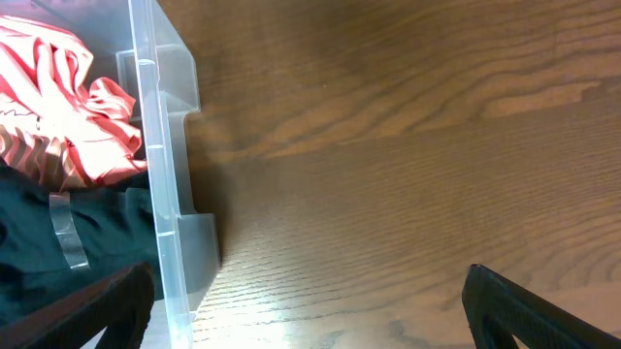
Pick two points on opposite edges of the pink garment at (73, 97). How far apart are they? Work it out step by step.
Real size: about 12.5 cm
Edge pixels: (73, 35), (73, 185)
Size in the image = 185 - 35 = 150 px
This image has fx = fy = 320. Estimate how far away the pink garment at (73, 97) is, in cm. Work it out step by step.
Depth = focal length * real size / size in the image = 320 * 12.5 / 150 = 26.7 cm
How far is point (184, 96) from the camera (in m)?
0.286
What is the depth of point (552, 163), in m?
0.309
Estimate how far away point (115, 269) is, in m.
0.247
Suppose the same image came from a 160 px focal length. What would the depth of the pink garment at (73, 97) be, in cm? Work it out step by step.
Depth = focal length * real size / size in the image = 160 * 12.5 / 150 = 13.3 cm
